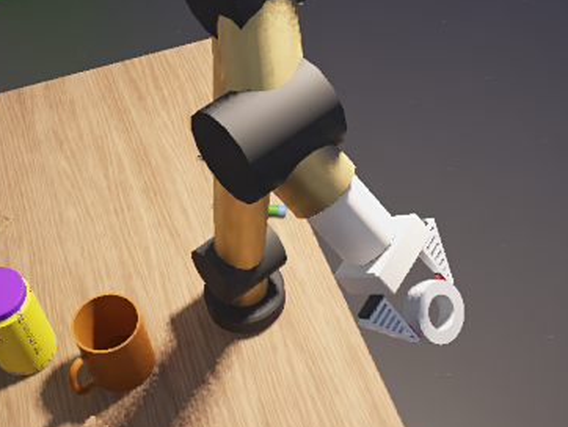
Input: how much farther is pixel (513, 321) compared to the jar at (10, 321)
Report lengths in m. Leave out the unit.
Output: 0.96
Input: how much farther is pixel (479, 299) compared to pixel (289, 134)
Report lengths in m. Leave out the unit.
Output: 1.39
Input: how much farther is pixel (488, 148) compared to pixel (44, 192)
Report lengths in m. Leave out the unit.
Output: 1.00
